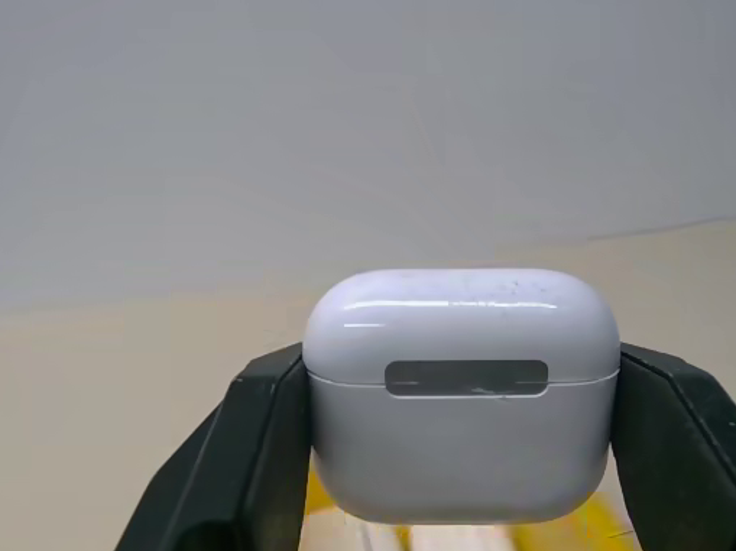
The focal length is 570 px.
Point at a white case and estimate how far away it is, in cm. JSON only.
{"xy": [461, 381], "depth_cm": 8.4}
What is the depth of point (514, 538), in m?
0.23
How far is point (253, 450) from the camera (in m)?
0.07
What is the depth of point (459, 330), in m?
0.08
